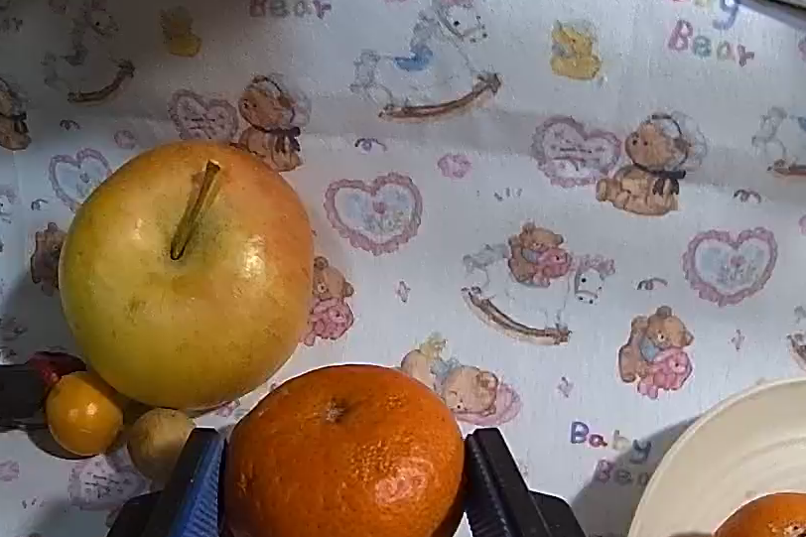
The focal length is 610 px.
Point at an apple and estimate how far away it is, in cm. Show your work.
Pixel: (188, 257)
Edge pixels: (180, 408), (190, 142)
Size in pixels = √((190 − 180)² + (408 − 142)²) = 266 px
True size ≈ 8.3 cm
Distance from the camera = focal length × true size / size in pixels = 610 × 8.3 / 266 = 19.0 cm
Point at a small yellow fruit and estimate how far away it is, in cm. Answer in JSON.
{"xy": [155, 441], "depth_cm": 17.6}
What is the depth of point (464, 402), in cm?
21.0
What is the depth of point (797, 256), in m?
0.17
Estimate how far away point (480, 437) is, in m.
0.11
